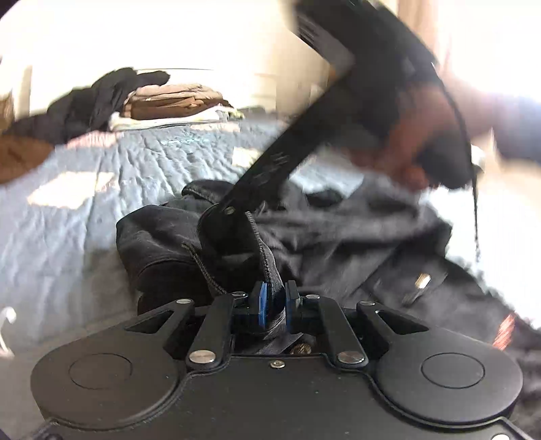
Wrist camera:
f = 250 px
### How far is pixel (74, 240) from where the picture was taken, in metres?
0.271 m

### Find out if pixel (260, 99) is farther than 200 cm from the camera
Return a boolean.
false

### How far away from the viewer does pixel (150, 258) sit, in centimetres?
21.0 cm

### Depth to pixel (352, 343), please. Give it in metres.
0.066 m

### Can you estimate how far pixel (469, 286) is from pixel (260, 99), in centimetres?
174.4 cm

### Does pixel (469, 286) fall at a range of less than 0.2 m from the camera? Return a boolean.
false

